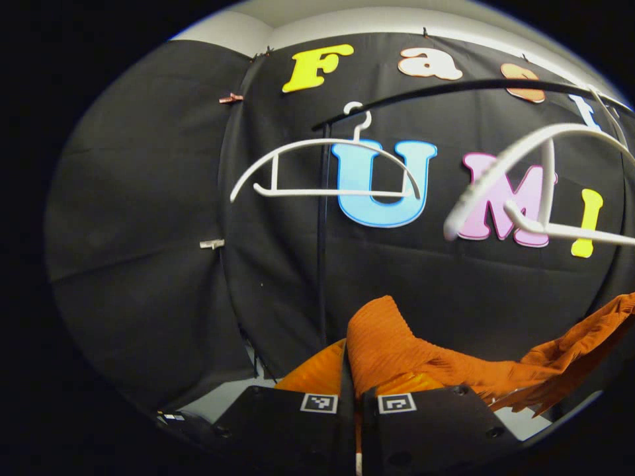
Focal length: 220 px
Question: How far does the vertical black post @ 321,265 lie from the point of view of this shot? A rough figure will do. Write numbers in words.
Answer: forty-seven centimetres

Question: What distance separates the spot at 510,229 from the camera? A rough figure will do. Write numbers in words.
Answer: forty-one centimetres

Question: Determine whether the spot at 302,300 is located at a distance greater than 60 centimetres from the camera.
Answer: yep

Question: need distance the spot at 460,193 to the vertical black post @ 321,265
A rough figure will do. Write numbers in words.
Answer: forty-five centimetres

